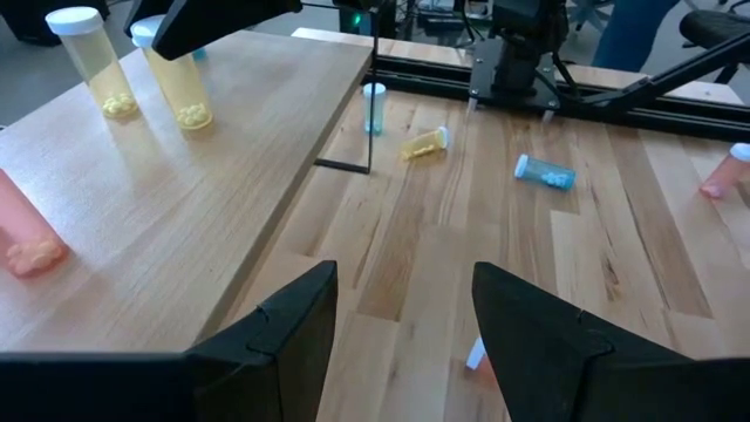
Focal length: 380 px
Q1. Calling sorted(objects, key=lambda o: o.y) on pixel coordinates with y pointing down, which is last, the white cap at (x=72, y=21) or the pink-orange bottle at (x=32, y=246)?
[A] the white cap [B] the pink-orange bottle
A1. B

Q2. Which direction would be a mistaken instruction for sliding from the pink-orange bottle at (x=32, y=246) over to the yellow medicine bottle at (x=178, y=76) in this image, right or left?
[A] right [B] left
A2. B

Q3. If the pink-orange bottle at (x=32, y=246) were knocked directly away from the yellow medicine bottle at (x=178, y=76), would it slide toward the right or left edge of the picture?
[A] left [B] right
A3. A

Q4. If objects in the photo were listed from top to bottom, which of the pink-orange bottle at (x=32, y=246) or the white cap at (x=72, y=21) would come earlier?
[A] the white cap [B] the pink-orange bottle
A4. A

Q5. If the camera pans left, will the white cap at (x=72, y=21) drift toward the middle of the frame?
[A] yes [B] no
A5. A

